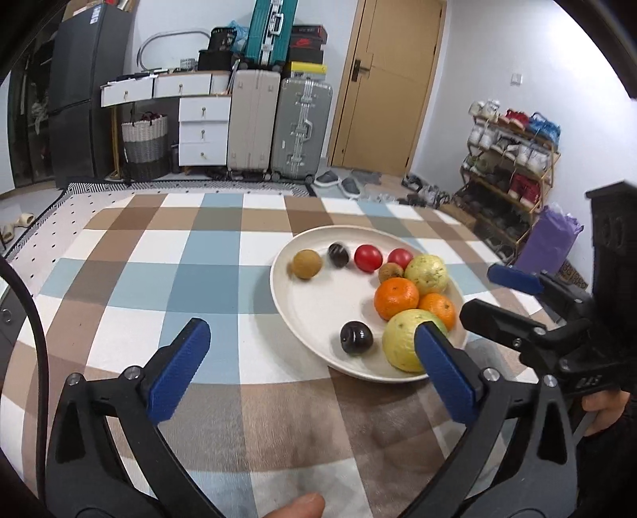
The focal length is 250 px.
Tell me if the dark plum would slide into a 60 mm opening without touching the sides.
yes
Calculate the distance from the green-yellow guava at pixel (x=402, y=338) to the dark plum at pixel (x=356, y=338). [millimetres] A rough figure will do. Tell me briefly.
It's about 34 mm.
